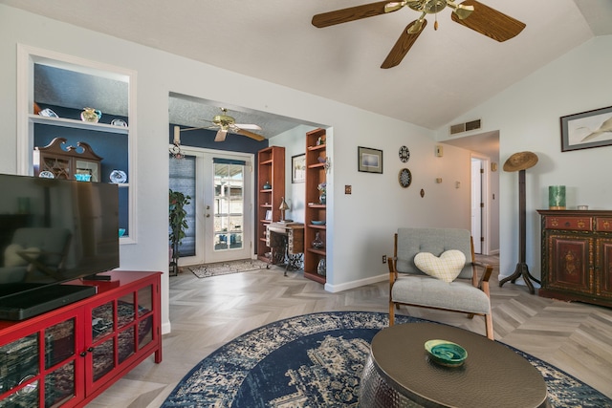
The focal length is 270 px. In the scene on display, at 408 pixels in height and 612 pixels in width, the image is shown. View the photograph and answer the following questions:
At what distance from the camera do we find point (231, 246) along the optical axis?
551cm

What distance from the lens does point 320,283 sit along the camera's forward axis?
12.7 feet

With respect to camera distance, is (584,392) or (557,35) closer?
(584,392)

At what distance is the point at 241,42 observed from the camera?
2.43 metres

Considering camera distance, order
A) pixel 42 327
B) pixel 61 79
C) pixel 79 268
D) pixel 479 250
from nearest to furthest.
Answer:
pixel 42 327, pixel 79 268, pixel 61 79, pixel 479 250

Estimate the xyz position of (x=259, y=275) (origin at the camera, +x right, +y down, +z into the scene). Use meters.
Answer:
(-0.73, 1.13, 4.30)

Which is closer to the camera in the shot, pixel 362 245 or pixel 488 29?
pixel 488 29

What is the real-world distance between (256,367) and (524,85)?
4758 mm

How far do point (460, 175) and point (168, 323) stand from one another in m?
5.15

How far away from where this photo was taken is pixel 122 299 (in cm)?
165

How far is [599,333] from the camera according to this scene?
236cm

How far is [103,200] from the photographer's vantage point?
68.6 inches

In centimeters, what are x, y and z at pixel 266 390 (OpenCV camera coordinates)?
(-24, 111, 163)

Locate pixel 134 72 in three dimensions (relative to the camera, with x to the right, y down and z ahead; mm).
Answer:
(-1405, -1080, 2244)

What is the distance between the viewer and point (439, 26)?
263 cm

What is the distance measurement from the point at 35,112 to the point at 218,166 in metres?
3.30

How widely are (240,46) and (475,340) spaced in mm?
2808

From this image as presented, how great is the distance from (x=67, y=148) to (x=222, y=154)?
2.46 metres

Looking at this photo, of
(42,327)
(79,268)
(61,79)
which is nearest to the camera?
(42,327)

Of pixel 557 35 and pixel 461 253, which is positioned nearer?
pixel 461 253

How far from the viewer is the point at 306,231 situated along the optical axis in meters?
4.24

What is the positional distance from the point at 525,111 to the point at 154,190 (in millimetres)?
4727

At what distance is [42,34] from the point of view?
193 cm
